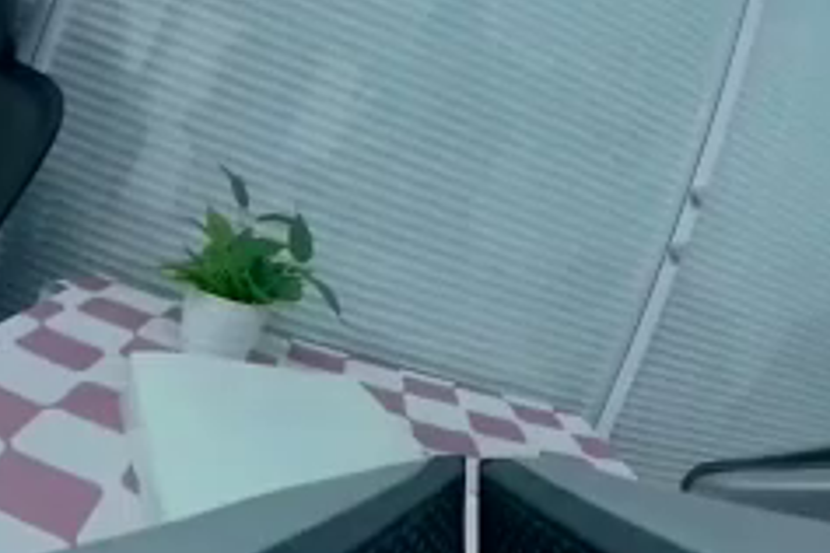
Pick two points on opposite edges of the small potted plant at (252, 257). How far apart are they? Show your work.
True size ≈ 15.8 cm
Edges: (182, 285), (309, 236)
Apparent size = √((309 - 182)² + (285 - 236)²) = 136 px
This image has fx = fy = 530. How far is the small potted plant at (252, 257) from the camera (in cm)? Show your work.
Distance from the camera = focal length × true size / apparent size = 530 × 15.8 / 136 = 61.6 cm
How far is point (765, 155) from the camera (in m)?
0.94
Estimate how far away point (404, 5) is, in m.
0.78
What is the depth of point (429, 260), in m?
0.82
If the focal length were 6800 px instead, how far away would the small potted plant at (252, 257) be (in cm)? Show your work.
Distance from the camera = focal length × true size / apparent size = 6800 × 15.8 / 136 = 790.0 cm
